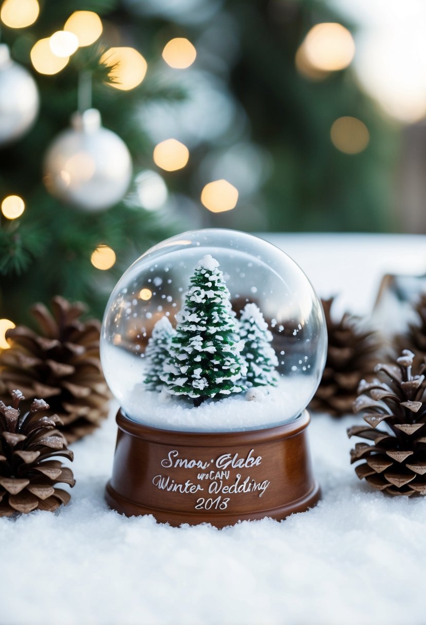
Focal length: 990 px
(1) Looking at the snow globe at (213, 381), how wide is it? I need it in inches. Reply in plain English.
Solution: Maybe 3.9 inches.
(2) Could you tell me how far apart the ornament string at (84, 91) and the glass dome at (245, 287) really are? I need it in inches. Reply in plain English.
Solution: That's roughly 8.6 inches.
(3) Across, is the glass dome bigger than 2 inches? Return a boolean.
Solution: True
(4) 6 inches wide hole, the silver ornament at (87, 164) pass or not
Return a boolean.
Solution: True
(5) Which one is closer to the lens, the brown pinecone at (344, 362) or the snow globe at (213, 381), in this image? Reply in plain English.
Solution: The snow globe is nearer.
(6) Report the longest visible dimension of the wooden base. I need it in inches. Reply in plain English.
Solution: Roughly 3.5 inches at its longest.
